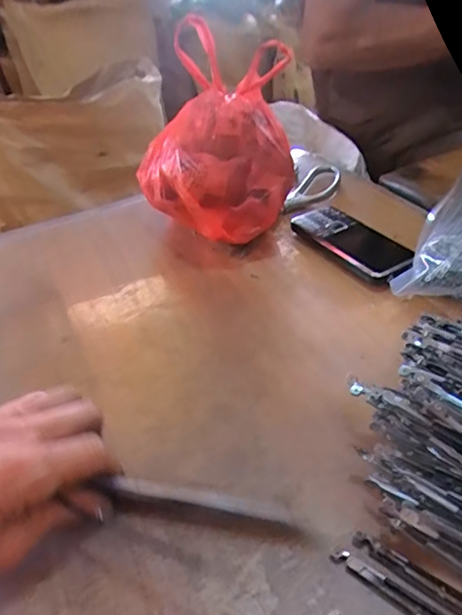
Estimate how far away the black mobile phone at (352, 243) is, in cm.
45.7
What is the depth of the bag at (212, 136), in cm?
46.2
